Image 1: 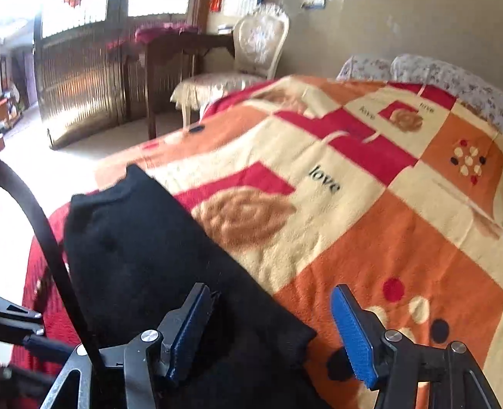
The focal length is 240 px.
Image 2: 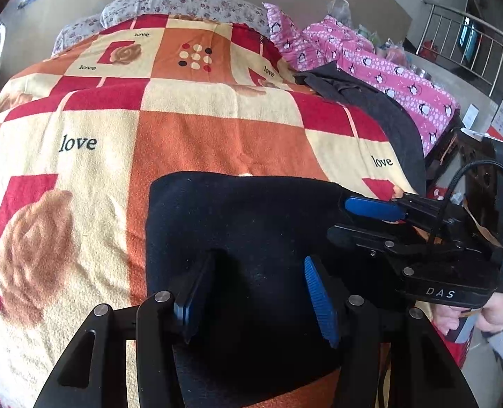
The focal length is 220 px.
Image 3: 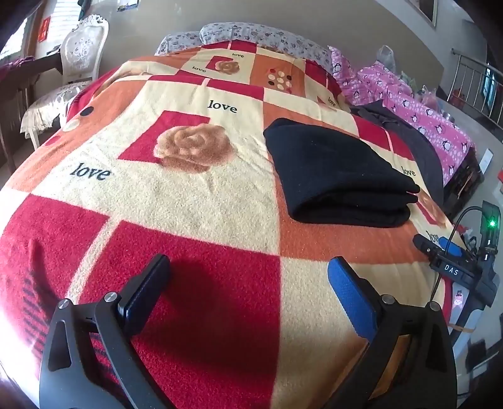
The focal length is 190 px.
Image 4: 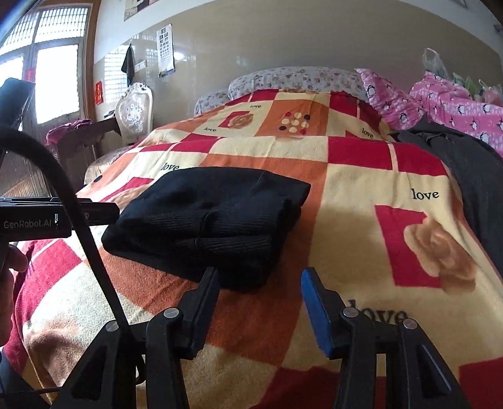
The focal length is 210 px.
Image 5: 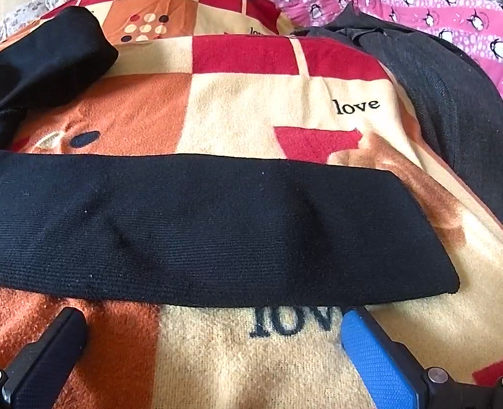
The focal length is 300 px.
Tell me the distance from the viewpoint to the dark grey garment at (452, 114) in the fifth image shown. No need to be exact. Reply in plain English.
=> It's roughly 42 cm from the lens.
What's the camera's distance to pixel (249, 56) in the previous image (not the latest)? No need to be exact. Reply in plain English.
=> Its depth is about 122 cm.
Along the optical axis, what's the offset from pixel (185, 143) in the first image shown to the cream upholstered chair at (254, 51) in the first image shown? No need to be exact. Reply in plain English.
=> About 98 cm further away.
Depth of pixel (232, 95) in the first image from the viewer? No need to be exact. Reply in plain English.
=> About 71 cm from the camera.
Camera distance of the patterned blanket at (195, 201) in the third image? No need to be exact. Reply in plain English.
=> That's 16 cm.
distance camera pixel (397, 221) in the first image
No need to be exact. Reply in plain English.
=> Looks like 26 cm.
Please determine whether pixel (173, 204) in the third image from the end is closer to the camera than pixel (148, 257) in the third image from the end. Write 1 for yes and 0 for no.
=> 0
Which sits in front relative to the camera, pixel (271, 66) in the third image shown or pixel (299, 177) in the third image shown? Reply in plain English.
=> Pretty sure it's pixel (299, 177) in the third image shown.
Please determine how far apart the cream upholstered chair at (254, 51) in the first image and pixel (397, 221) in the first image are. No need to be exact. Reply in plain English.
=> About 158 cm apart.
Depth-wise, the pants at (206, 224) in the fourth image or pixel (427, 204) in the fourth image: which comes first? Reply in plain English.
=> The pants at (206, 224) in the fourth image is closer.
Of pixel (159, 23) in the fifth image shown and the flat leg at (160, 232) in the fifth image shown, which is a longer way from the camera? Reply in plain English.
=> Pixel (159, 23) in the fifth image shown.
